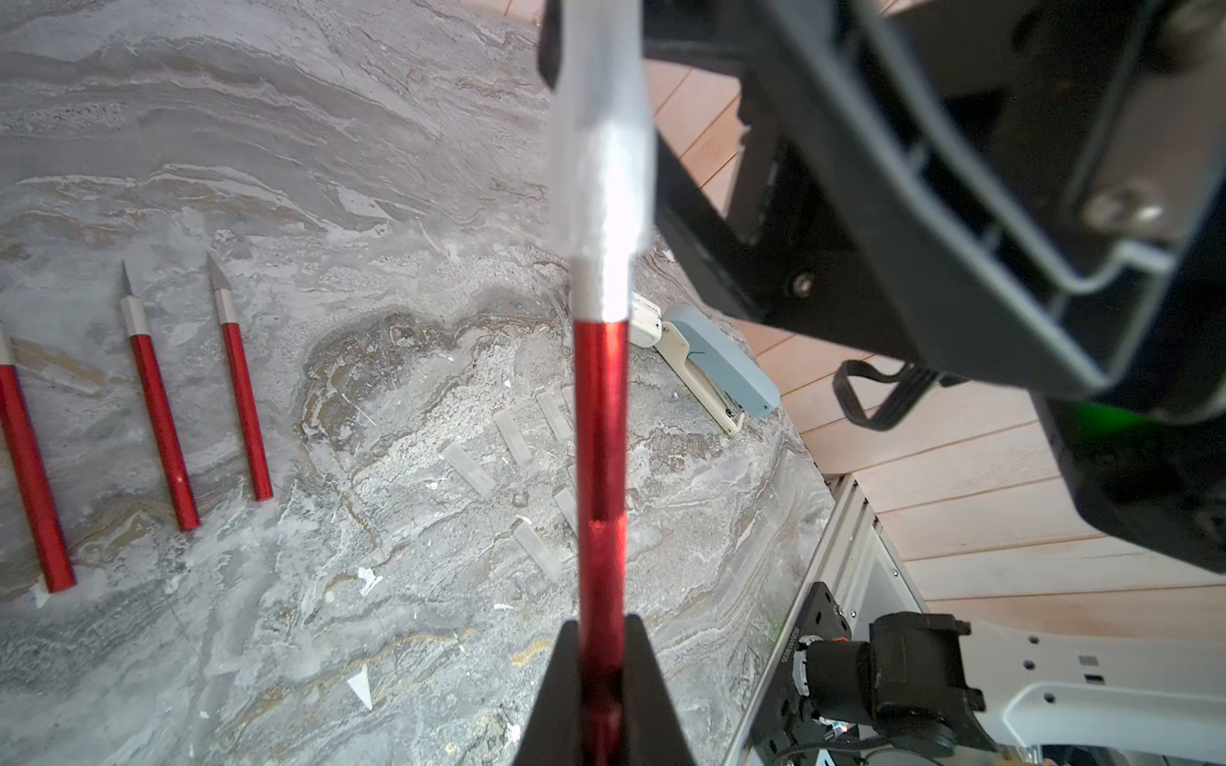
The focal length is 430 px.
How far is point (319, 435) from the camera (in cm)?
24.9
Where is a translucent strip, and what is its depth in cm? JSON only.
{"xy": [466, 466], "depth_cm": 28.5}
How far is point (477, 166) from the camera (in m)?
0.399
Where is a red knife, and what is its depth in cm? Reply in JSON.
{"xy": [249, 421], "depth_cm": 22.8}
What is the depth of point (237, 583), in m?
0.207
